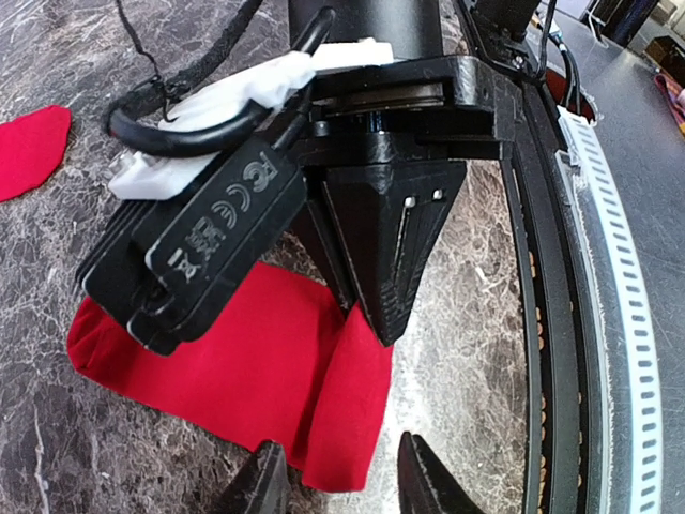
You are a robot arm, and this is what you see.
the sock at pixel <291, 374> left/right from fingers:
Left: 2.0 cm.
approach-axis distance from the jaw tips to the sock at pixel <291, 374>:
5.5 cm.
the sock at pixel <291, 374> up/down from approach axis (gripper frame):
Down: 2.1 cm.
